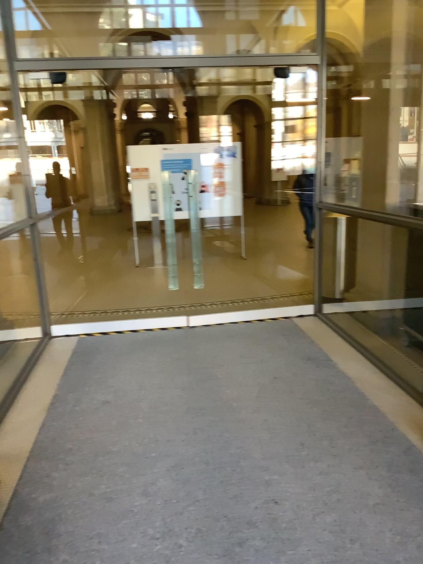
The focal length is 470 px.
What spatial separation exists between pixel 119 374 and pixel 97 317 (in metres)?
1.26

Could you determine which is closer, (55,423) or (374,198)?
(55,423)

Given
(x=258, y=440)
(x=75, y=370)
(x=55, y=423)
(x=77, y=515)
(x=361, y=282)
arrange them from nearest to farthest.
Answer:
(x=77, y=515)
(x=258, y=440)
(x=55, y=423)
(x=75, y=370)
(x=361, y=282)

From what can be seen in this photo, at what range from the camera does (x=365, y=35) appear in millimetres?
4051

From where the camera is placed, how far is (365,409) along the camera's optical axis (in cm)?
292

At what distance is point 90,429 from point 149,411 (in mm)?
386

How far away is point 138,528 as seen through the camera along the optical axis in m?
2.05

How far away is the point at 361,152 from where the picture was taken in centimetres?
418

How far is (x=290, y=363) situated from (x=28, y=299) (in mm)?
2929

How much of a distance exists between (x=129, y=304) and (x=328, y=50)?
3132 millimetres

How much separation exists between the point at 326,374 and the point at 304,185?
2.10 metres

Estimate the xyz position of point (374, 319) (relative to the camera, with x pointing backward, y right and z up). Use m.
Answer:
(-4.40, 1.54, -0.41)

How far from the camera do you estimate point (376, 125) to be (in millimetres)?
3982

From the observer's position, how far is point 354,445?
2.56 metres

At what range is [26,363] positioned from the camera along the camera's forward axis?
12.6ft

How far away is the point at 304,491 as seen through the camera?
2.22 m

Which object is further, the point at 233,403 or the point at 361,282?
the point at 361,282

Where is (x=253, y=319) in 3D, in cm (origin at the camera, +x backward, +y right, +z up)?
(-467, 43, -44)

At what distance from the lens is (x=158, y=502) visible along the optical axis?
219cm

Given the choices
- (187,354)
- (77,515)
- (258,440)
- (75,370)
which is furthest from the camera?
(187,354)

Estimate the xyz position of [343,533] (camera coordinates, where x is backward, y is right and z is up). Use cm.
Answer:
(-196, 56, -108)

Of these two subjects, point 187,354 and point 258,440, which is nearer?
point 258,440

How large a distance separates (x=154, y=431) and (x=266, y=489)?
32.0 inches
